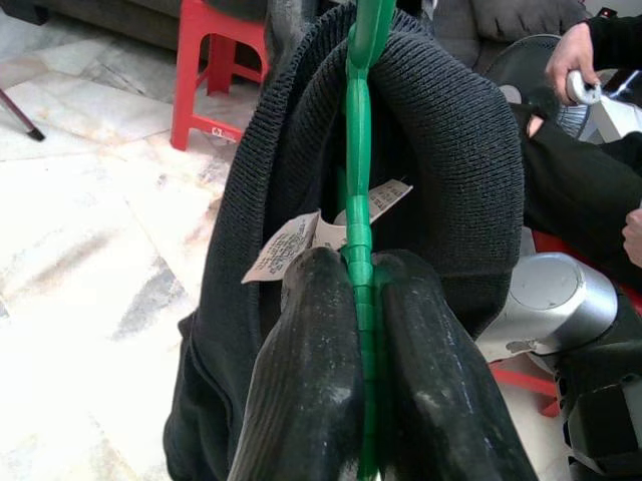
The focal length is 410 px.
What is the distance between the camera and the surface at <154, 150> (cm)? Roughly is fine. That's 117 centimetres.
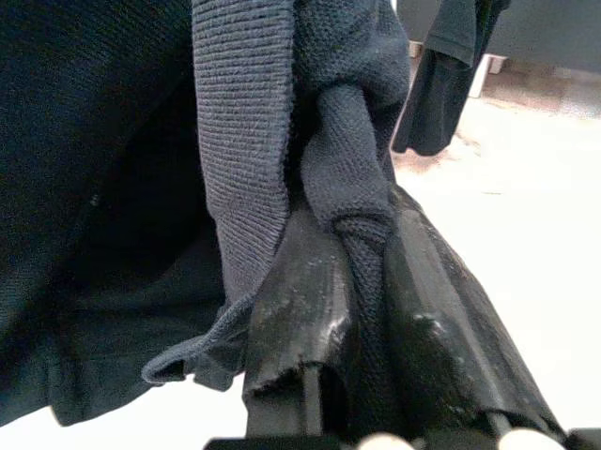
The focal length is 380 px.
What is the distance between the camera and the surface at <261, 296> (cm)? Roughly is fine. That's 6 centimetres.
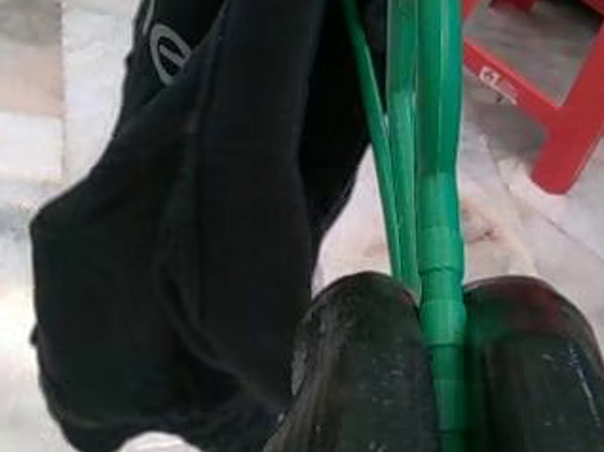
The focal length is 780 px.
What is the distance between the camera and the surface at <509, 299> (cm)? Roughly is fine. That's 8 centimetres.
